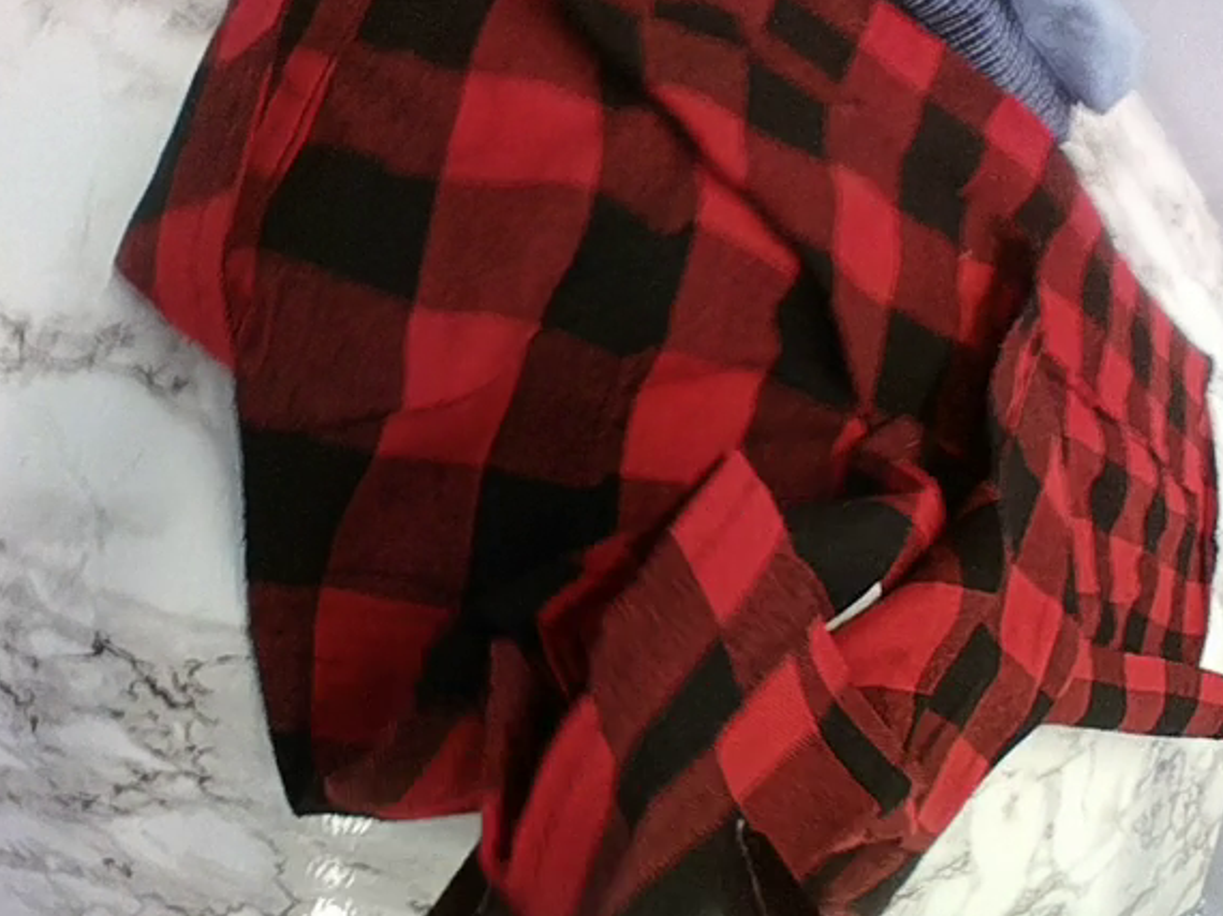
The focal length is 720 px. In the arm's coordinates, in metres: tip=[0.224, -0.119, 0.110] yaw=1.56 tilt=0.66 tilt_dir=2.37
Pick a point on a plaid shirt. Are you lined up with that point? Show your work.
Plaid shirt: pixel (625, 455)
Where the gripper would land if lowered straight down: (463, 722)
Gap right in the image ≈ 0.050 m
Gap up in the image ≈ 0.067 m
Image right, in the arm's axes = (cos(yaw), sin(yaw)) = (cos(1.56), sin(1.56)) = (0.011, 1.000)
Image up, in the arm's axes = (-sin(yaw), cos(yaw)) = (-1.000, 0.011)
Move = gap right × image right + gap up × image up = 0.050 × (0.011, 1.000) + 0.067 × (-1.000, 0.011) = (-0.066, 0.051) m
Goal = tip + move = (0.224, -0.119) + (-0.066, 0.051) = (0.158, -0.068) m
Distance to move = √((-0.066)² + 0.051²) = 0.083 m
Lined up (within 0.02 m)? 0.083 ≥ 0.02, so no
